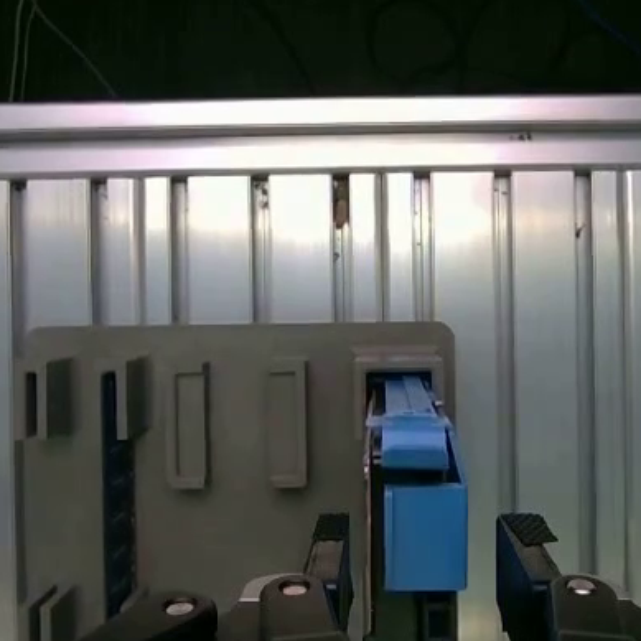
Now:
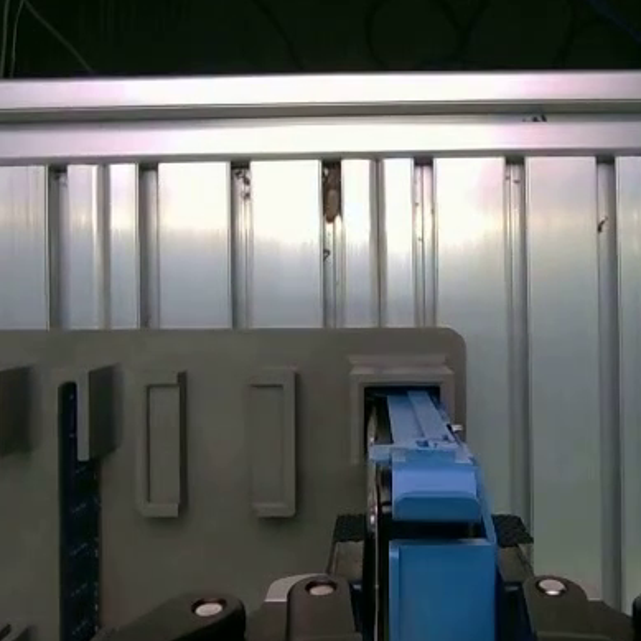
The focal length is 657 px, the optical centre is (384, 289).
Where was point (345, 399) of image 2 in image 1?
[349, 384]
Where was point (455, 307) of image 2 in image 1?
[449, 304]
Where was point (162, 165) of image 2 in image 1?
[191, 178]
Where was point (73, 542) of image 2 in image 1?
[115, 510]
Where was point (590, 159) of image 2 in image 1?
[569, 173]
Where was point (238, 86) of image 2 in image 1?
[257, 109]
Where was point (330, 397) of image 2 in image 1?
[339, 384]
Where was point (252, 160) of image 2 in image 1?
[270, 174]
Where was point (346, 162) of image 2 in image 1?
[354, 176]
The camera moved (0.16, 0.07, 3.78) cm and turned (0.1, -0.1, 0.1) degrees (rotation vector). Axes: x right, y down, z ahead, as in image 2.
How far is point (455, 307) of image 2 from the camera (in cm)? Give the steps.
Match in image 1: (449, 304)
Lens distortion: small
With the camera's turn undone = (449, 304) rotated by (-0.1, 0.1, -0.1) degrees = (450, 305)
Shift in x = 450 - 455 = -5 px, too small to triangulate
Estimated depth: about 28.6 cm
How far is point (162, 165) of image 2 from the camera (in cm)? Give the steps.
Match in image 1: (191, 178)
Lens distortion: small
With the camera's turn undone = (191, 178) rotated by (-0.1, 0.1, -0.1) degrees = (192, 180)
Shift in x = 192 - 162 = 30 px
Pixels from centre = 192 - 384 = -192 px
Depth = (focal length * move right - pixels from centre * move ahead) / shift = (657 * 0.16 - (-192) * 3.78) / 30 = (105.12 - (-725.76)) / 30 = 830.88 / 30 = 27.7 cm
